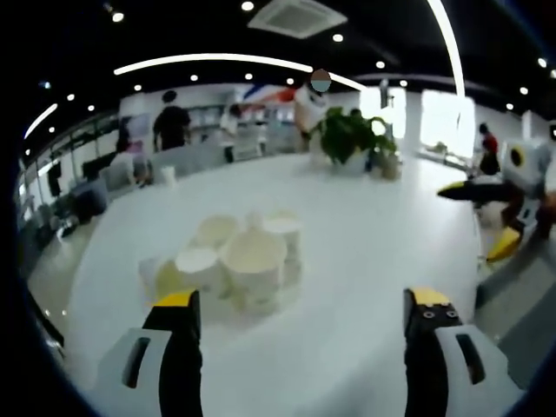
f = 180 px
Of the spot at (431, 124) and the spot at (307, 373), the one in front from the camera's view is the spot at (307, 373).
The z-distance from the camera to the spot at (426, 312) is 6.0 centimetres.
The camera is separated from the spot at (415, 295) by 7.8 centimetres.
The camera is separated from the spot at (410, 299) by 7.9 centimetres.
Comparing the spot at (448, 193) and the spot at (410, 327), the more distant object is the spot at (448, 193).
